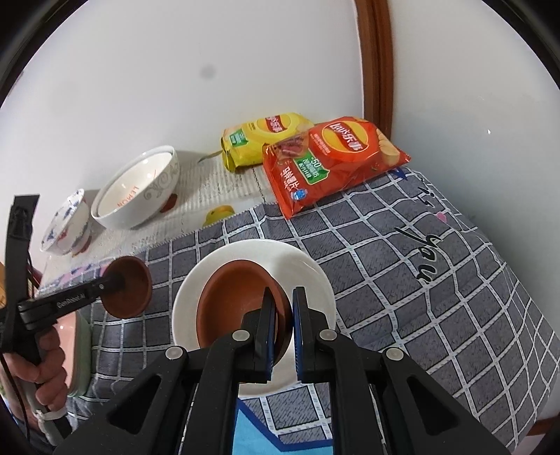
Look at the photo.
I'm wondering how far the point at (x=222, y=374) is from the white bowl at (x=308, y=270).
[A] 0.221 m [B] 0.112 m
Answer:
B
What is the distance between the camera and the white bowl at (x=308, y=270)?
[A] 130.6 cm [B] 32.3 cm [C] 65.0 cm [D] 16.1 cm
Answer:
D
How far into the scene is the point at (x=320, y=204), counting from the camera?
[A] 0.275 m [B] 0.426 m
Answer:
A
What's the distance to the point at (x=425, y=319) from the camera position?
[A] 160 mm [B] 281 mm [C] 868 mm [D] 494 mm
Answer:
A
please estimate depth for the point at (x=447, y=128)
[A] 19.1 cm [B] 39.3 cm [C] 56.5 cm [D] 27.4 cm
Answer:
D
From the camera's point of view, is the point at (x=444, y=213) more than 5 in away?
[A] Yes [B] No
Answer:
A
